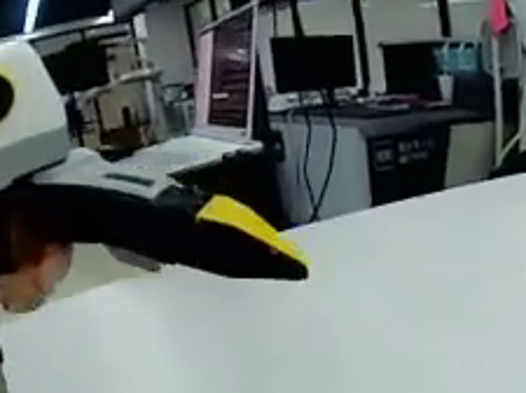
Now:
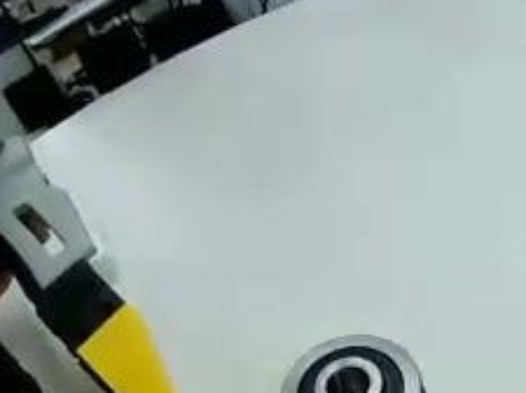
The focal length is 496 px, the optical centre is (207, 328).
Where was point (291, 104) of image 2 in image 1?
[321, 351]
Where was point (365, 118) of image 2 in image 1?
[377, 388]
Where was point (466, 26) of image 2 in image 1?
[484, 294]
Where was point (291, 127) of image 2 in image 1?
[316, 379]
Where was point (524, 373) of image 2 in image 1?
out of view
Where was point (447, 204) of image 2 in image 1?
out of view
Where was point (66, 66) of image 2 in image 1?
hidden
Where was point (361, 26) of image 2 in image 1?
[396, 270]
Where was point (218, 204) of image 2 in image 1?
out of view
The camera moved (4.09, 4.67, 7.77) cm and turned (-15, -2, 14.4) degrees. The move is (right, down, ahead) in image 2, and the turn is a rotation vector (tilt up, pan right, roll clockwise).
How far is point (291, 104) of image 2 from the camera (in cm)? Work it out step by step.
Same point in image 1: (321, 351)
Lens distortion: too large to triangulate
Estimated depth ~ 32.7 cm
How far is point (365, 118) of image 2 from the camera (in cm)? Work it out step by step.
Same point in image 1: (377, 388)
Lens distortion: too large to triangulate
Estimated depth ~ 27.4 cm
